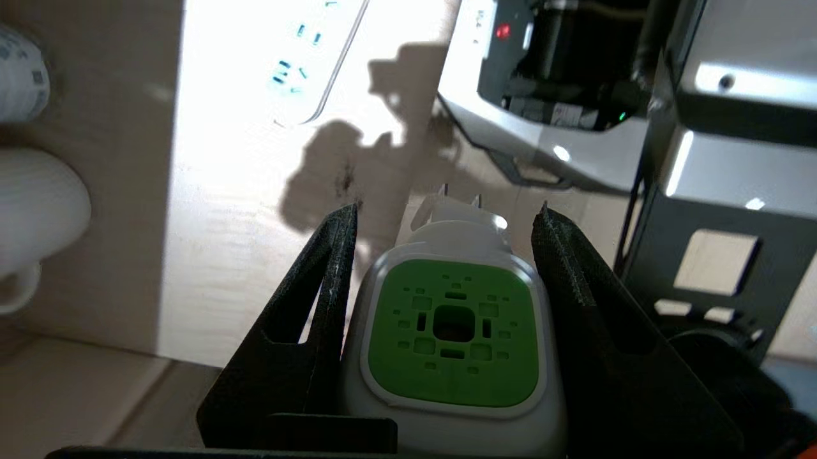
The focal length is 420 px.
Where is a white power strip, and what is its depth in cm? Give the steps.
Location: (316, 36)
Edges: (282, 44), (339, 68)
Size in pixels = √((339 − 282)² + (68 − 44)²) = 62 px
Real size ≈ 4.5 cm
Distance from the camera = focal length × real size / size in pixels = 420 × 4.5 / 62 = 30.5 cm
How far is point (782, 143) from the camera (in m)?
0.317
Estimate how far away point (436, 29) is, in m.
0.328
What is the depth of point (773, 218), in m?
0.333
